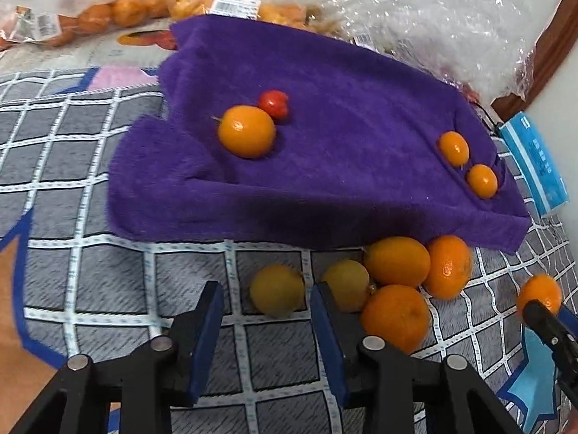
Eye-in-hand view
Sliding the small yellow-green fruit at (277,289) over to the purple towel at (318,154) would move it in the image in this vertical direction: up.
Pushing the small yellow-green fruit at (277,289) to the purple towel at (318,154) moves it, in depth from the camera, farther
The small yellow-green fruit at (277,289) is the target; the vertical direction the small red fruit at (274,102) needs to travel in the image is down.
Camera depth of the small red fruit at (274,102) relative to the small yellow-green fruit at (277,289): farther.
